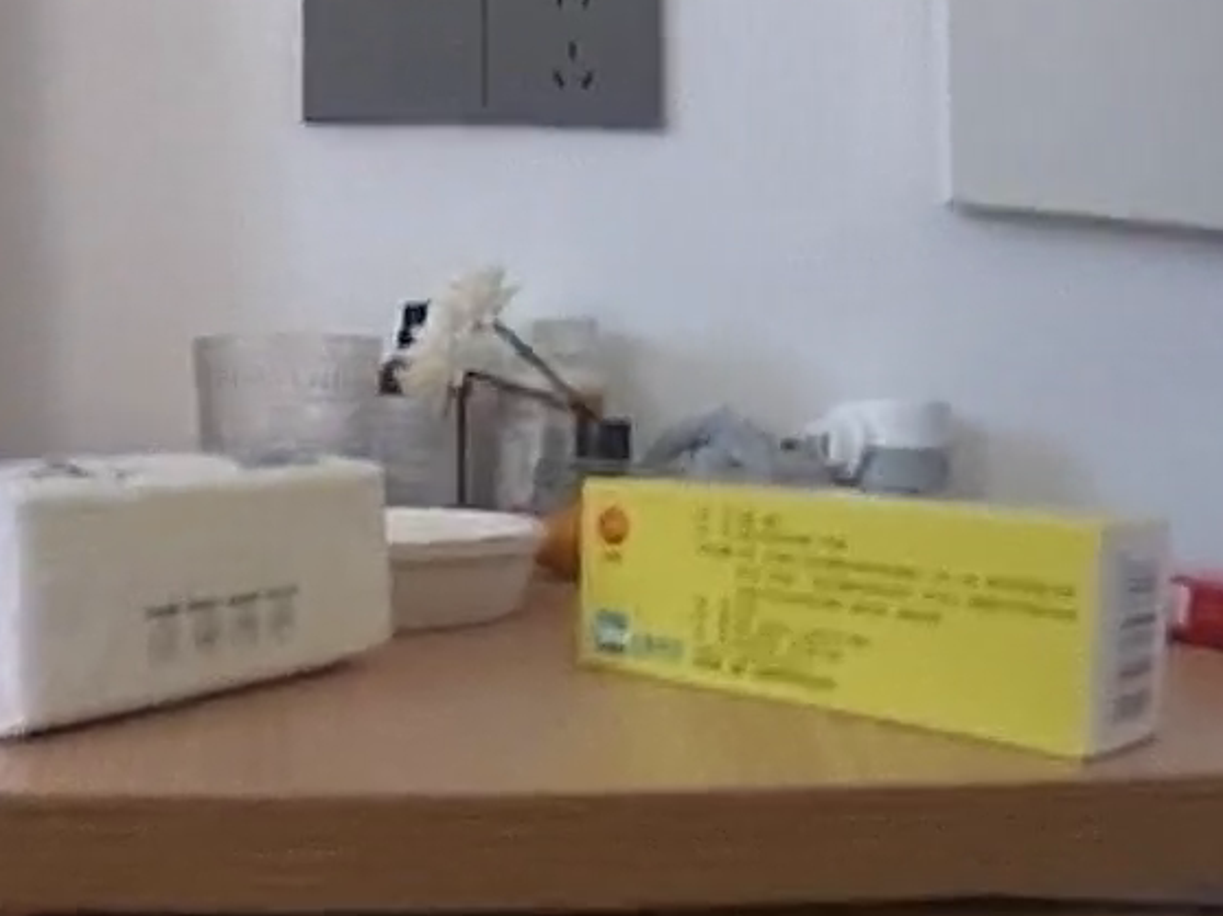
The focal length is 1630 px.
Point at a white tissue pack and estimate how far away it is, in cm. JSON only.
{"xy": [18, 594], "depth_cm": 34.6}
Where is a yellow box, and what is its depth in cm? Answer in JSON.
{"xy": [930, 614], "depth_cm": 36.8}
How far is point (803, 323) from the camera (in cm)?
77.0
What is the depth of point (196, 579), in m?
0.390
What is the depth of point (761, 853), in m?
0.325
